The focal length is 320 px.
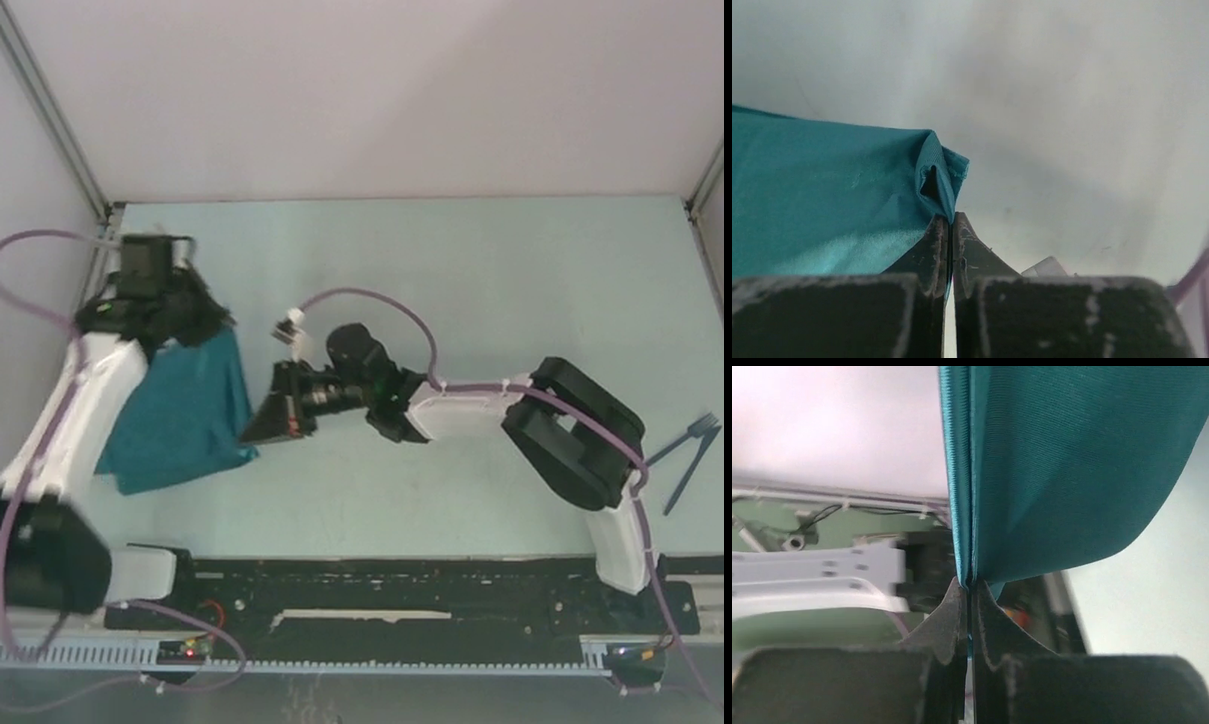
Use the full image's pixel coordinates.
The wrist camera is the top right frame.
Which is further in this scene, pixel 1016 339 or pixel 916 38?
pixel 916 38

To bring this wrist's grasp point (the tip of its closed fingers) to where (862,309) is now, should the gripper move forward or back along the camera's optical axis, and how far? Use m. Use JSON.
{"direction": "back", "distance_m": 0.118}

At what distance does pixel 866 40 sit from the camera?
280 millimetres

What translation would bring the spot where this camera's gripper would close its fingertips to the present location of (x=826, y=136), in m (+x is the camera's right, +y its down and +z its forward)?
(-0.116, -0.055, 0.121)

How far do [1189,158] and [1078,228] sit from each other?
1.011 feet

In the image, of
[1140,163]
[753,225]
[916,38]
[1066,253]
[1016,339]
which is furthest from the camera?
[1140,163]

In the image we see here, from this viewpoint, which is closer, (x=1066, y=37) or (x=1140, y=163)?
(x=1066, y=37)

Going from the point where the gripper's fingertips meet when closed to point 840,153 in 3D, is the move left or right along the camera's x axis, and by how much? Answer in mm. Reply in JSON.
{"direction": "left", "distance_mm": 104}

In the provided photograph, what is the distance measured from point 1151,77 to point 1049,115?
0.713 ft

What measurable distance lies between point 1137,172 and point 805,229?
1.651 feet

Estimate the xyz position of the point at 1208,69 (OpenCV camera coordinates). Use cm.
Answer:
(42.6, -19.5, 58.8)

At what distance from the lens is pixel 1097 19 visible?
0.420 meters

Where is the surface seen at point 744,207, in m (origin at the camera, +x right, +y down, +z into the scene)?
(-0.184, 0.023, 0.250)

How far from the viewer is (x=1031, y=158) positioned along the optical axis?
0.412 metres

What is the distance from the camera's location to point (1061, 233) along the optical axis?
0.474 metres

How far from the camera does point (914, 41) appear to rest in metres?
0.303

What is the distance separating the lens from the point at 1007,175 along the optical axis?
39.8 cm

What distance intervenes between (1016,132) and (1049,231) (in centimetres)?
15.9

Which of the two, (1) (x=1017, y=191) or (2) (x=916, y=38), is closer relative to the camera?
(2) (x=916, y=38)

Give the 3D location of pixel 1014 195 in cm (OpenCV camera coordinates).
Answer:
(5.5, 2.1, 41.1)

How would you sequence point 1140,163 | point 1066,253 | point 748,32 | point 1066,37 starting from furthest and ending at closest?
point 1140,163 > point 1066,253 > point 1066,37 > point 748,32

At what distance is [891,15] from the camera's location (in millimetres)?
287

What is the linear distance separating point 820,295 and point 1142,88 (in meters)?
0.567

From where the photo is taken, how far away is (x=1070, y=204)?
1.545ft

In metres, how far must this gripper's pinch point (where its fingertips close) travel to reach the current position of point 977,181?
0.228

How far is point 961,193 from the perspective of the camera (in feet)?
1.208

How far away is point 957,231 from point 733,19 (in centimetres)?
24.7
